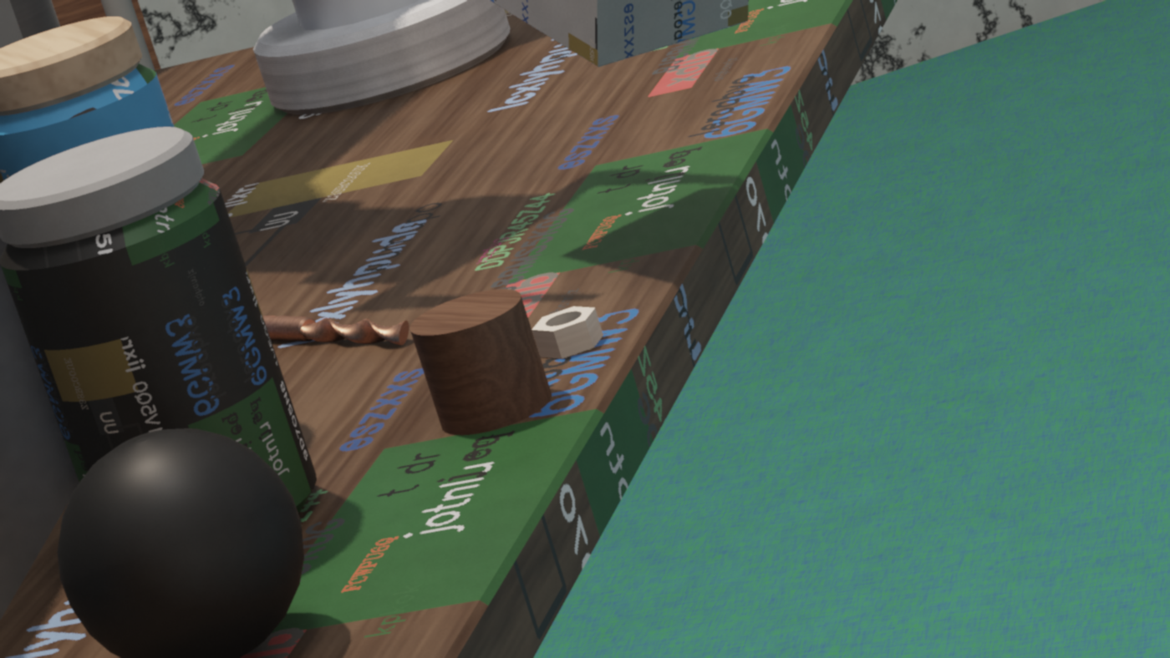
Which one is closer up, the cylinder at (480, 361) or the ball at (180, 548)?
The ball.
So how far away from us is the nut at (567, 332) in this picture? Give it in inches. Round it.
About 41 inches.
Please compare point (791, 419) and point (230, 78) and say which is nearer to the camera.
Point (230, 78).
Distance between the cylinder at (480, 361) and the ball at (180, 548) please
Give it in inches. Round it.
About 7 inches.
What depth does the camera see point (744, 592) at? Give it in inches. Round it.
About 118 inches.
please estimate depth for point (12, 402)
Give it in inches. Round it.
About 40 inches.
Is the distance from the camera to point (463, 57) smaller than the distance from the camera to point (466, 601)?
No.
